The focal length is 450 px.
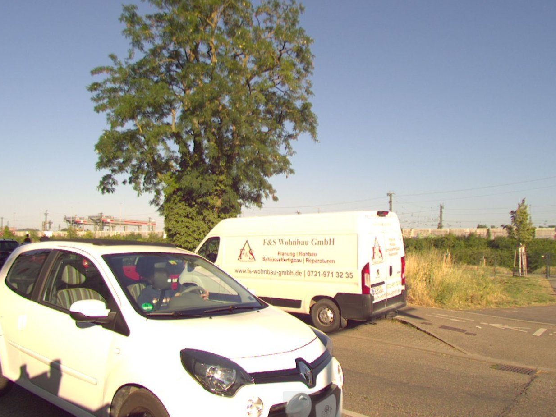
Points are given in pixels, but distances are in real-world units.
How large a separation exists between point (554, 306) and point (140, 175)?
17.8 metres

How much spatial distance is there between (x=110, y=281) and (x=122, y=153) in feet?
58.1

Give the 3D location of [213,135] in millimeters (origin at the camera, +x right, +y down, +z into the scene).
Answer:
(-2990, -3294, 20685)

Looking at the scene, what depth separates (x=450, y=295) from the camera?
13163 mm

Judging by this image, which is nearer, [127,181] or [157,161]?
[157,161]

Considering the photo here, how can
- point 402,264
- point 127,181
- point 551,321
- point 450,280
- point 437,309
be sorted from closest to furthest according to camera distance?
point 402,264 < point 551,321 < point 437,309 < point 450,280 < point 127,181

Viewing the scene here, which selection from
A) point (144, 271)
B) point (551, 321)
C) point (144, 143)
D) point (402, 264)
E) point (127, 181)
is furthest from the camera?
point (127, 181)

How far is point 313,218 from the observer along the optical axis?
9.61m

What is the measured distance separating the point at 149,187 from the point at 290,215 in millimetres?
14707

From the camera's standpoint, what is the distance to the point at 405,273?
10.3m

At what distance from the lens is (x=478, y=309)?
12.9 meters

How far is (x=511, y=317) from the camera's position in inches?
452

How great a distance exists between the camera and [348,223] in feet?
29.8

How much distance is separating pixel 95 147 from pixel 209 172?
534cm

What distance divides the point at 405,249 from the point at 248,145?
11256mm

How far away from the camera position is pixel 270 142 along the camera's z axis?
23.5 m

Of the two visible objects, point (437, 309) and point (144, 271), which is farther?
point (437, 309)

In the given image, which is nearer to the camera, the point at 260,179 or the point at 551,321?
the point at 551,321

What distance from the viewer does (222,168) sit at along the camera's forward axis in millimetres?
21173

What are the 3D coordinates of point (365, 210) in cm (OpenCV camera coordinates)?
(181, 3, 956)

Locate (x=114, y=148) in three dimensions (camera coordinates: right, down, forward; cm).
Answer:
(-822, -294, 2213)

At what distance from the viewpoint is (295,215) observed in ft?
32.7

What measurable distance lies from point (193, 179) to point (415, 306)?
42.9 ft
